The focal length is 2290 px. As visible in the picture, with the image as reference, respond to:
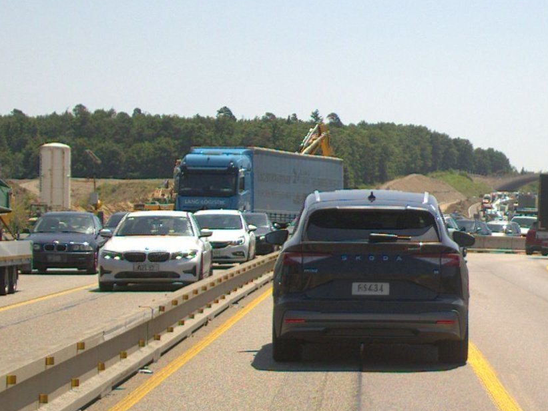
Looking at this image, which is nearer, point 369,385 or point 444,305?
point 369,385

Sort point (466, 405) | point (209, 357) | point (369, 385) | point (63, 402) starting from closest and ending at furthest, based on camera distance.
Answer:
point (63, 402) < point (466, 405) < point (369, 385) < point (209, 357)

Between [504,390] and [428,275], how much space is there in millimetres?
1779

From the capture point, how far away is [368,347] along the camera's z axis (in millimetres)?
20204

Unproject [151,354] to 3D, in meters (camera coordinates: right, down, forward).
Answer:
(-1.07, 1.30, 20.19)

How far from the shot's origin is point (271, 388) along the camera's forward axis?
18326mm

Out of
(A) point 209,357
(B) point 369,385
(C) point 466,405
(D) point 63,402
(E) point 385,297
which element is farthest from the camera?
(A) point 209,357

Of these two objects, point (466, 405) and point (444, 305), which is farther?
point (444, 305)

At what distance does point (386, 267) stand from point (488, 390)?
75.2 inches

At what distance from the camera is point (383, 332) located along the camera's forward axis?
19.8 meters

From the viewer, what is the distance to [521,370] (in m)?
20.6

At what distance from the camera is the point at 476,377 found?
19668 millimetres

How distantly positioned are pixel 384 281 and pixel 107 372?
3.34 m

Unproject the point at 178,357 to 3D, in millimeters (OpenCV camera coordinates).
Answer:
(-914, 1449, 21976)

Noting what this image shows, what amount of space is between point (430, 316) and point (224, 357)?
3.00 m

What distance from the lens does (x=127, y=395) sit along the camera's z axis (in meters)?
17.8

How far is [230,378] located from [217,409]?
113 inches

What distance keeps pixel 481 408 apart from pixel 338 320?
10.4ft

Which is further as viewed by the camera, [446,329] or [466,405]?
[446,329]

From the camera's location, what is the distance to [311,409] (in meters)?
16.5

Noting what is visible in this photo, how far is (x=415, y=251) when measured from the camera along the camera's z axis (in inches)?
781

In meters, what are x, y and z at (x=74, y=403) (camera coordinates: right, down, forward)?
(-1.34, 1.33, 15.54)

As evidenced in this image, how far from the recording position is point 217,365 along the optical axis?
21.0 m
